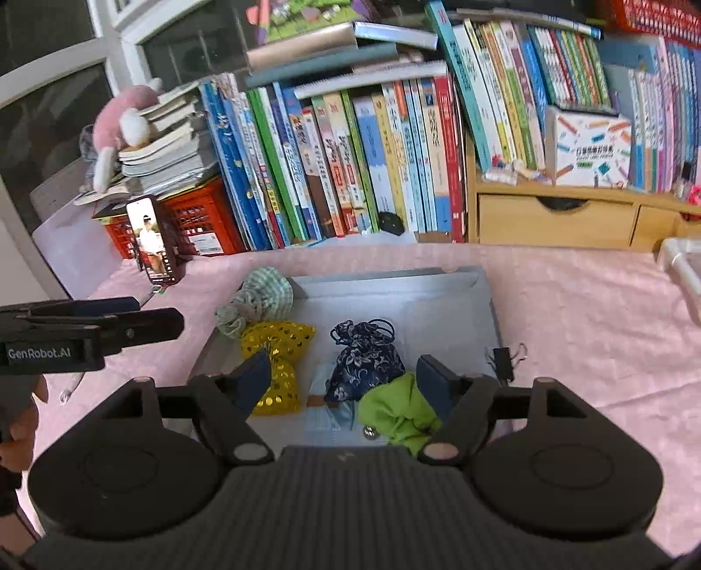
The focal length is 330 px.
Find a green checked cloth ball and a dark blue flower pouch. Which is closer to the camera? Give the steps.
Green checked cloth ball: pixel (263, 294), depth: about 35.7 cm
Dark blue flower pouch: pixel (366, 358), depth: about 27.0 cm
Compare the depths: 27.0 < 35.7
Answer: dark blue flower pouch
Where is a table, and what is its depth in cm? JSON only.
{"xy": [570, 316], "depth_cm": 28.8}
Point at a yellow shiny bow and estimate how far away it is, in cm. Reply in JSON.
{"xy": [276, 347], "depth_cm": 30.3}
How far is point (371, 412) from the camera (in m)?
0.222
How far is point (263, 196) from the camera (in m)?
0.469
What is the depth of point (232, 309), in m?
0.333
